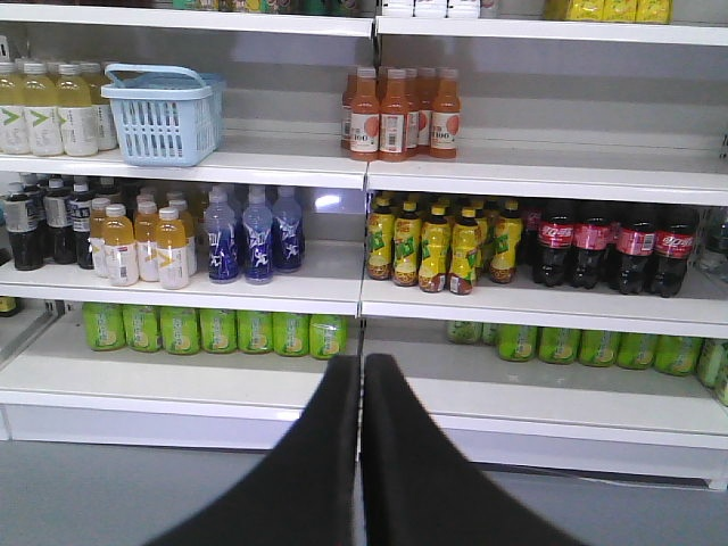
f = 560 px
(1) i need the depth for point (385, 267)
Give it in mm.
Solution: 1366 millimeters.
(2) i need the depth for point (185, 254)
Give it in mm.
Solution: 1283 millimeters.
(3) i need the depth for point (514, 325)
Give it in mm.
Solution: 1459 millimeters.
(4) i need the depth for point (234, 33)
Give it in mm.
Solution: 1394 millimeters.
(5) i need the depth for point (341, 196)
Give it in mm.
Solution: 1536 millimeters.
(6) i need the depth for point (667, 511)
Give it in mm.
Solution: 1275 millimeters.
